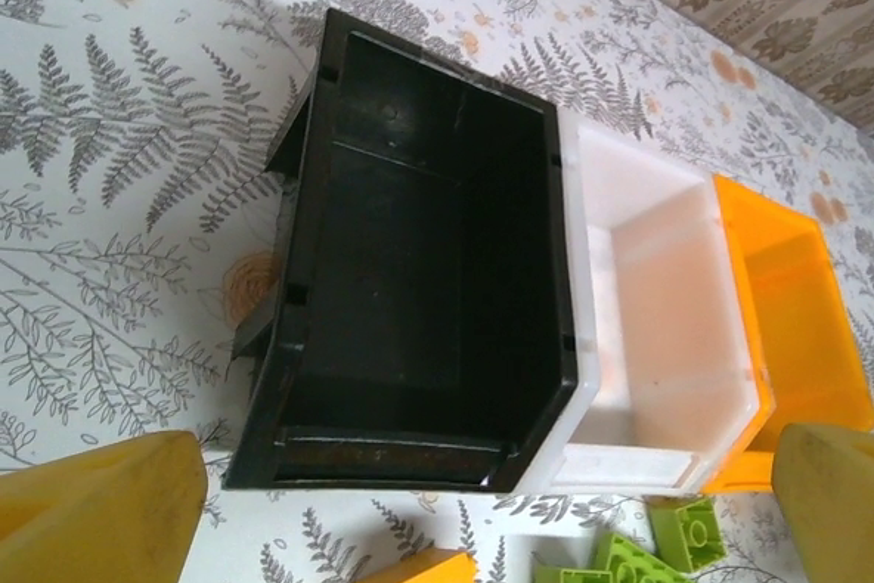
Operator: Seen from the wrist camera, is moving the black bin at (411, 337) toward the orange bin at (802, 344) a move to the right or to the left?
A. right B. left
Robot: A
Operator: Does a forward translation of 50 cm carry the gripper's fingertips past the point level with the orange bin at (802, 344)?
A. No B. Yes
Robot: B
